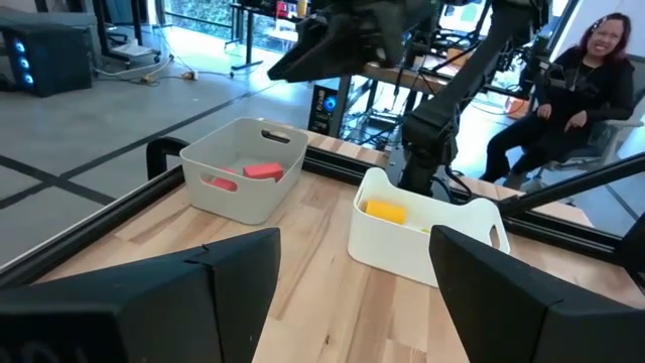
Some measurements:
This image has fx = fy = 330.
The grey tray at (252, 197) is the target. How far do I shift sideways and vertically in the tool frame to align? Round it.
It's 11 centimeters left and 11 centimeters down.

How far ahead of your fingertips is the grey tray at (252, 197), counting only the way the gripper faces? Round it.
The grey tray is 32 centimeters ahead.

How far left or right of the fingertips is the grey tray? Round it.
Approximately 11 centimeters left.

